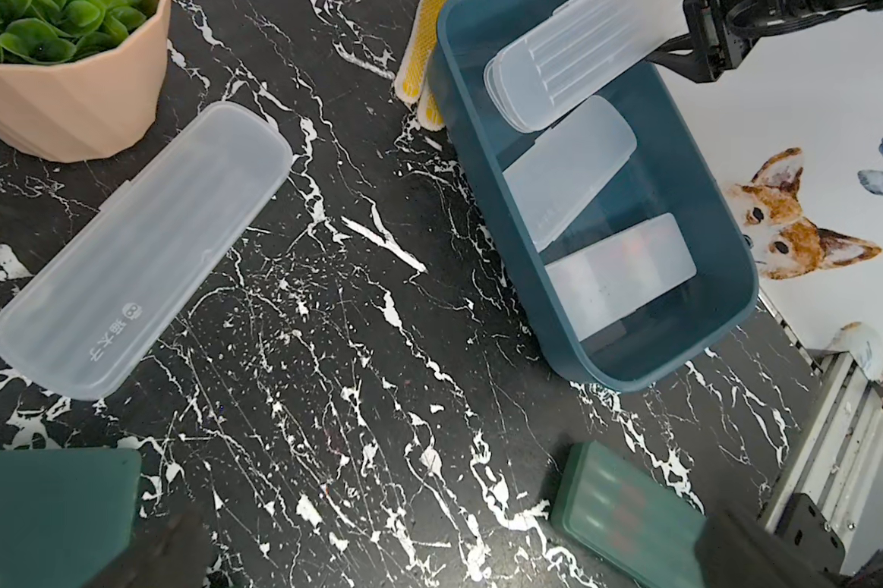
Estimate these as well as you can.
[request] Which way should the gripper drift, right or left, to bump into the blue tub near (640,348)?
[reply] right
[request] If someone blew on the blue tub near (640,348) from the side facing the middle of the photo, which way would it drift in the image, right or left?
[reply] right
